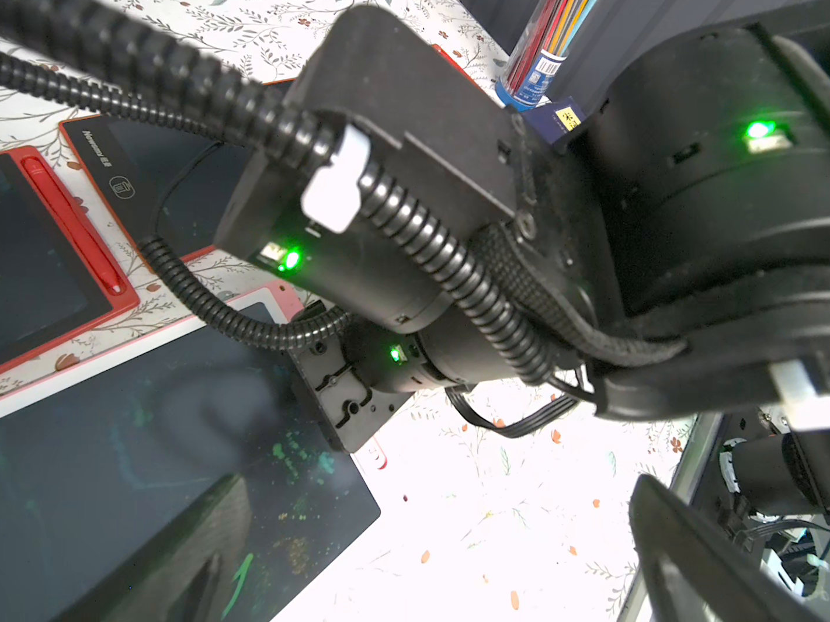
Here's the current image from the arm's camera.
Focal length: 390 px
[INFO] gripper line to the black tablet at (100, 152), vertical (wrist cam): up 0.029 m
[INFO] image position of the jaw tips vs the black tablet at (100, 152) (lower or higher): lower
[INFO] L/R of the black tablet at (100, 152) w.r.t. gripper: left
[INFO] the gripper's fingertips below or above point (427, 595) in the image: above
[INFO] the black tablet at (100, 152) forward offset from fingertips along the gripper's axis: 0.240 m
